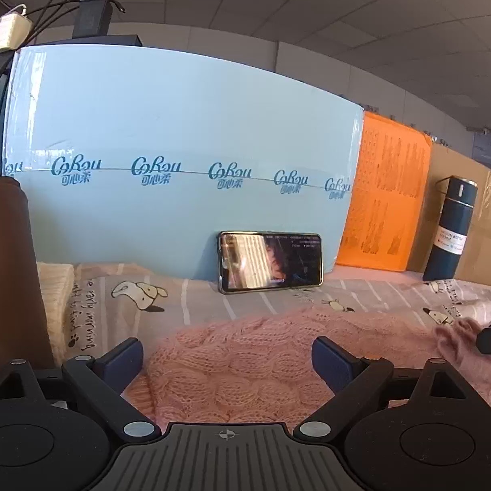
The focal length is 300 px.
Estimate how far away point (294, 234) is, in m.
0.397
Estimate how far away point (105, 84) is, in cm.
24.3
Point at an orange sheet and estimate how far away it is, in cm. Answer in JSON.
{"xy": [389, 186], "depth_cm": 47.2}
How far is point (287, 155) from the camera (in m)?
0.354
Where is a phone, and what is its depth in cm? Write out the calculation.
Pixel: (255, 261)
Opposite edges: (269, 232), (271, 289)
Span in the image = sqrt((271 - 269)^2 + (289 - 232)^2) = 57 px
Real span ≈ 7.2 cm
Distance = focal length * real span / span in the image = 300 * 7.2 / 57 = 37.9 cm
